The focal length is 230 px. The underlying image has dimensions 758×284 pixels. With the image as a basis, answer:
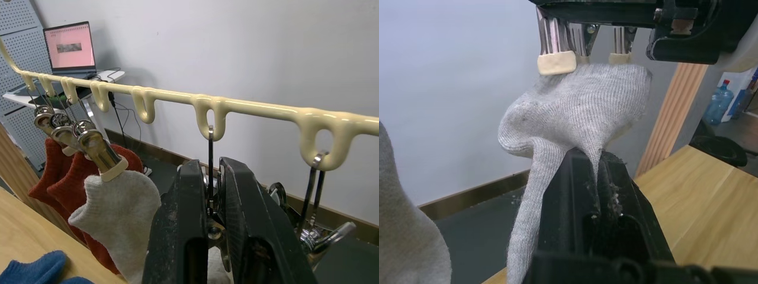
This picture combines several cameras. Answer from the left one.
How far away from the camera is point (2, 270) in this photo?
0.332 meters

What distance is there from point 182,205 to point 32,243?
1.325 ft

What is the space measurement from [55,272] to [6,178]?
0.205 m

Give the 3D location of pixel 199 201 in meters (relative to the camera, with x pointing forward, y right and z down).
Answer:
(0.067, 0.003, 0.017)

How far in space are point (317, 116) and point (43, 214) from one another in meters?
0.502

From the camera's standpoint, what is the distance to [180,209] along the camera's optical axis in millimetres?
65

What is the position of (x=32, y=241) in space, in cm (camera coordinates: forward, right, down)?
(35.8, -24.7, 15.7)

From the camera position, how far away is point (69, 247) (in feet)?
1.108

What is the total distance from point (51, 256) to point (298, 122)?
1.183ft

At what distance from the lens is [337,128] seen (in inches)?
3.33

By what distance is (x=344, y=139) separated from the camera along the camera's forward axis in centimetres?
8.5

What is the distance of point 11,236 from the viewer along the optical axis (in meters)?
0.376

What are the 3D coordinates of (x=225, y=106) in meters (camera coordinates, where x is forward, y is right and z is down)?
(0.103, 0.016, -0.016)

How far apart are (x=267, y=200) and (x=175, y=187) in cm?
2.9

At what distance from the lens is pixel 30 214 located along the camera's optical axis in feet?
1.337

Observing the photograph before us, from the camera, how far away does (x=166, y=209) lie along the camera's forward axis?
68 mm

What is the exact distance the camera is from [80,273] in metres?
0.302
